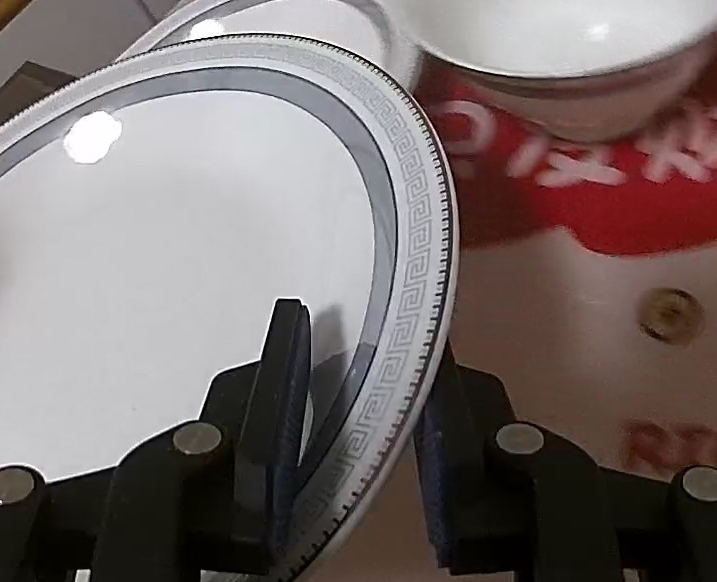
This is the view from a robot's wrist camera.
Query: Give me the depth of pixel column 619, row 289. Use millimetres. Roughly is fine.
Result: 148 millimeters
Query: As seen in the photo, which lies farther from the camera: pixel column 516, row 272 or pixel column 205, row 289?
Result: pixel column 516, row 272
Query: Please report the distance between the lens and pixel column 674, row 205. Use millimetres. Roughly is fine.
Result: 152 millimeters
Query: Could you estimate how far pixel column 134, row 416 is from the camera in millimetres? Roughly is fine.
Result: 133 millimeters
